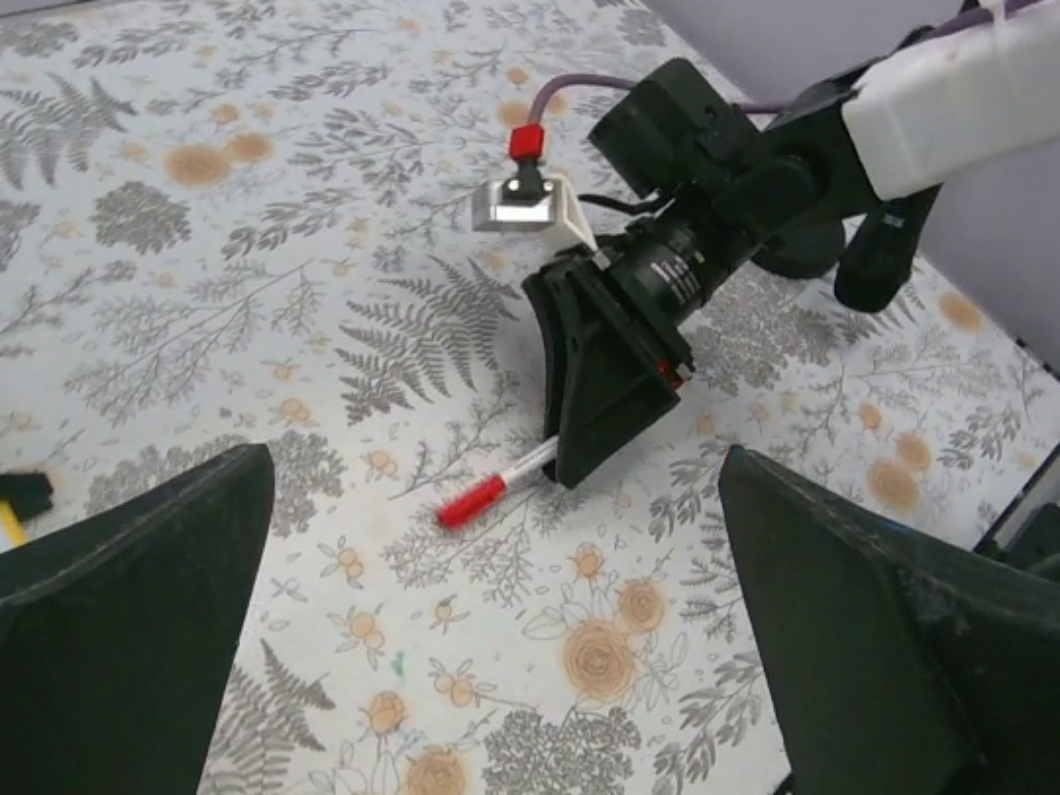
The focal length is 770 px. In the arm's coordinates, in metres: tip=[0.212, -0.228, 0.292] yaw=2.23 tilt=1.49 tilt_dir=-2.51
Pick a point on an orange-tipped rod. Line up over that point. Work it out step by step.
Orange-tipped rod: pixel (466, 507)
Spot straight below the gripper: (335, 727)
Error right in the picture ≈ 0.057 m
Error up in the picture ≈ 0.116 m
Picture right, in the arm's axes = (cos(yaw), sin(yaw)) = (cos(2.23), sin(2.23)) = (-0.612, 0.790)
Picture up, in the arm's axes = (-sin(yaw), cos(yaw)) = (-0.790, -0.612)
Move = error right · picture right + error up · picture up = 0.057 · (-0.612, 0.790) + 0.116 · (-0.790, -0.612) = (-0.127, -0.026) m
New position = tip + move = (0.212, -0.228) + (-0.127, -0.026) = (0.085, -0.254) m
Length of the move = √((-0.127)² + (-0.026)²) = 0.130 m
Already lined up (within 0.02 m)? 0.130 ≥ 0.02, so no
